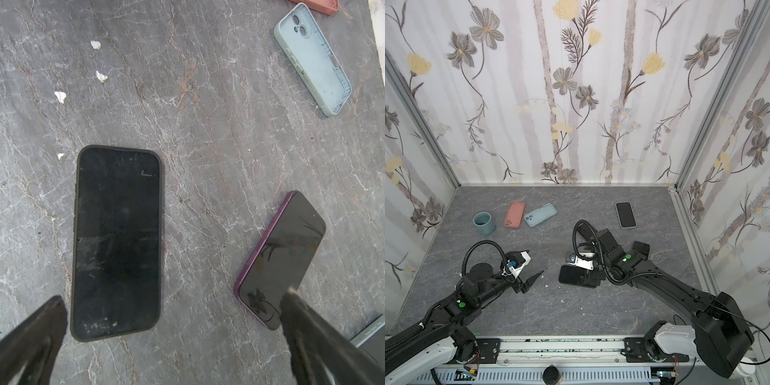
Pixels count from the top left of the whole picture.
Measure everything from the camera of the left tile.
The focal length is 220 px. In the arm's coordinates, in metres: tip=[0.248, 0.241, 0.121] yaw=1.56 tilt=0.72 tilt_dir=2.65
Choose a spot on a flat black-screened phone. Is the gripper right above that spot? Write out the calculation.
Flat black-screened phone: at (117, 239)
Going straight down, the gripper lands at: (124, 264)
Gap right in the picture ≈ -0.007 m
Gap up in the picture ≈ 0.020 m
Picture right, in the arm's axes = (cos(yaw), sin(yaw)) = (cos(1.56), sin(1.56)) = (0.011, 1.000)
Picture up, in the arm's axes = (-sin(yaw), cos(yaw)) = (-1.000, 0.011)
Move = gap right × picture right + gap up × picture up = -0.007 × (0.011, 1.000) + 0.020 × (-1.000, 0.011) = (-0.020, -0.007) m
Goal = tip + move = (0.248, 0.241) + (-0.020, -0.007) = (0.228, 0.234) m
Distance to move = √((-0.020)² + (-0.007)²) = 0.021 m
Lined up (within 0.02 m)? 0.021 ≥ 0.02, so no
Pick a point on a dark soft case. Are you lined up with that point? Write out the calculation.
Dark soft case: at (78, 238)
Going straight down, the gripper lands at: (124, 264)
Gap right in the picture ≈ -0.038 m
Gap up in the picture ≈ 0.022 m
Picture right, in the arm's axes = (cos(yaw), sin(yaw)) = (cos(1.56), sin(1.56)) = (0.011, 1.000)
Picture up, in the arm's axes = (-sin(yaw), cos(yaw)) = (-1.000, 0.011)
Move = gap right × picture right + gap up × picture up = -0.038 × (0.011, 1.000) + 0.022 × (-1.000, 0.011) = (-0.022, -0.038) m
Goal = tip + move = (0.248, 0.241) + (-0.022, -0.038) = (0.226, 0.203) m
Distance to move = √((-0.022)² + (-0.038)²) = 0.044 m
Lined up (within 0.02 m)? 0.044 ≥ 0.02, so no
